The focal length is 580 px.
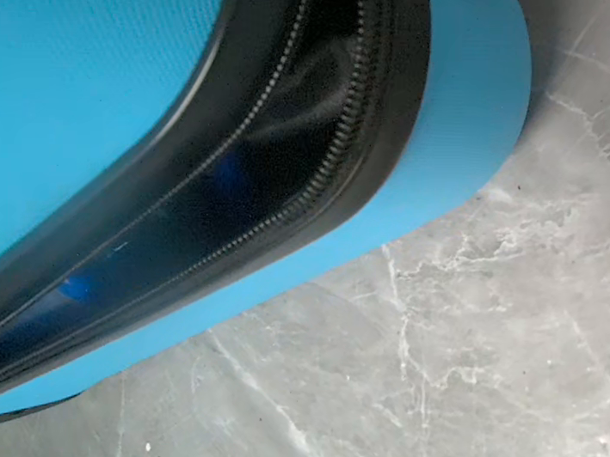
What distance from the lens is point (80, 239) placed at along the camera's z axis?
0.14 m

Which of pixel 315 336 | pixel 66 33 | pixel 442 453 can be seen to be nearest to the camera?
pixel 66 33

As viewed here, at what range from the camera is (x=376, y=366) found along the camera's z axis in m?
0.26

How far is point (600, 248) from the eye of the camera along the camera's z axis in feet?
0.59

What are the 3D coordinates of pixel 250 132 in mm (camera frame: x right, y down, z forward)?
(-9, -18, 126)

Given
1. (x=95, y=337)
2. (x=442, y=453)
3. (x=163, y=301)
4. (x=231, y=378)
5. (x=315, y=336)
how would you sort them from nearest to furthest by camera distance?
(x=163, y=301) → (x=95, y=337) → (x=442, y=453) → (x=315, y=336) → (x=231, y=378)

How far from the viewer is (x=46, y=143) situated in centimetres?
11.9

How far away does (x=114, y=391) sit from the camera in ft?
1.39

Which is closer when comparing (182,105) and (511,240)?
(182,105)

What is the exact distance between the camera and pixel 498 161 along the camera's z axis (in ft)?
0.62

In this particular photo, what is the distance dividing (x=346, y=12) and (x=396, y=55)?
0.01 metres

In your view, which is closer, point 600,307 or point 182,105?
point 182,105

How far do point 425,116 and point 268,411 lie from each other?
0.21 meters

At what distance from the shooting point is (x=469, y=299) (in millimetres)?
222

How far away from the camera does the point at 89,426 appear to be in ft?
1.47

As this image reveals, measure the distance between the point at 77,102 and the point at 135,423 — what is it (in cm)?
32.6

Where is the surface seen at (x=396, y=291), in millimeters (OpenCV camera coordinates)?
(39, 25, 251)

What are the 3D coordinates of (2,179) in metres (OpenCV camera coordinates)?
(-0.049, -0.009, 0.126)

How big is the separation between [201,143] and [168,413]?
0.29 meters

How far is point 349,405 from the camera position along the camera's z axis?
274 mm

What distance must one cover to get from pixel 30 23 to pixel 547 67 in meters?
0.15

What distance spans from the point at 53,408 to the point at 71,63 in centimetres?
41.8

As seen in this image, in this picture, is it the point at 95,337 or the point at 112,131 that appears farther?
the point at 95,337
